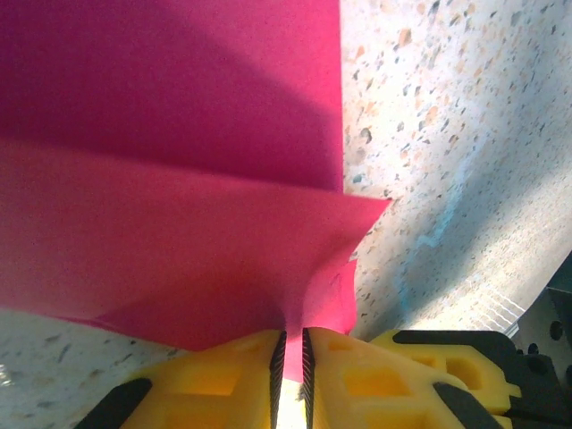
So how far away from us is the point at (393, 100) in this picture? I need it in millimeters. 73 millimeters
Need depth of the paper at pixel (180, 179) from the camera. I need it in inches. 2.0 inches
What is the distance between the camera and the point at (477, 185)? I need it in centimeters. 12.9 centimeters
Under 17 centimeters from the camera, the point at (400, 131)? yes
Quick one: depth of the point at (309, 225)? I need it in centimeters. 7.4 centimeters
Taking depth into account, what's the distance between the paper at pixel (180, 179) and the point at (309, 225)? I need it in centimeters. 3.2 centimeters
